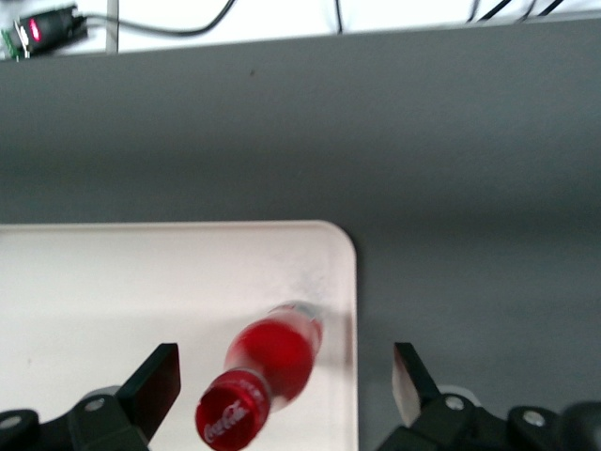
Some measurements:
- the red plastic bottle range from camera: 18.7 cm.
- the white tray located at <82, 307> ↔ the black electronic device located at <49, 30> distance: 29.4 cm.
